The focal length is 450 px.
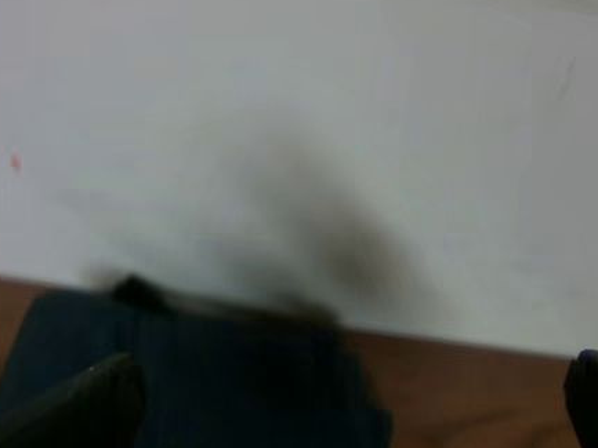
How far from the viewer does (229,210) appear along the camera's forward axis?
37.5 centimetres

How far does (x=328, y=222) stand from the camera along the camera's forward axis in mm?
368

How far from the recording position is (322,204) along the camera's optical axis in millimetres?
353

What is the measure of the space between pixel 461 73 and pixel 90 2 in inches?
8.66

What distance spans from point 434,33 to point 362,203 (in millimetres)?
139

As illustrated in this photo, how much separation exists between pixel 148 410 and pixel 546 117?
0.33 m

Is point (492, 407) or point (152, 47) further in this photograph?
point (492, 407)

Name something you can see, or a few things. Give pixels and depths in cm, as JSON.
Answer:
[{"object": "wall", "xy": [467, 106], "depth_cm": 27.3}]

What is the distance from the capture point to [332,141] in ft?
1.02

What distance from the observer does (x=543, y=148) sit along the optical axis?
28.3 centimetres

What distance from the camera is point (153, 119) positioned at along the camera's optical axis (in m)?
0.32

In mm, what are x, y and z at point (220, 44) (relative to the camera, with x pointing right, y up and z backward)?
(-46, 108, -275)

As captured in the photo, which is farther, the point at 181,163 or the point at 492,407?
the point at 492,407

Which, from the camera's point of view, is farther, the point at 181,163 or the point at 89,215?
the point at 89,215

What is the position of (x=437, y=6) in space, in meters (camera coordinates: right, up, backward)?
(0.076, 0.120, -0.236)

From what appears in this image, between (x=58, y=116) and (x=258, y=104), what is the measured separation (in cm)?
14.5

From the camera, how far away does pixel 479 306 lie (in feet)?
1.38

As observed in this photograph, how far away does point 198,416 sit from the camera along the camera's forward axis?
1.059ft
